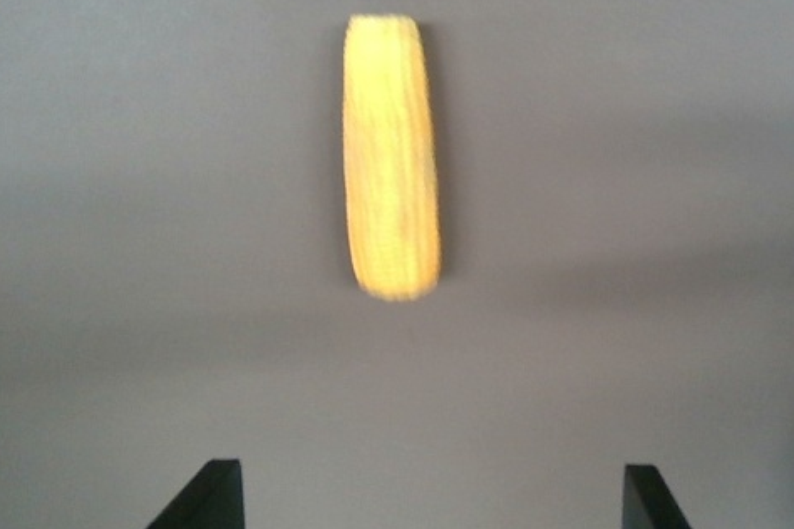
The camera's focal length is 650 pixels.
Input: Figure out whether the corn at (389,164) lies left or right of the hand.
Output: left
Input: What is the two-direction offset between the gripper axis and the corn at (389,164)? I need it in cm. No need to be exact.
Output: 4 centimeters left and 8 centimeters up
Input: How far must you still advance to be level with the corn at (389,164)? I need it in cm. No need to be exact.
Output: approx. 19 centimeters
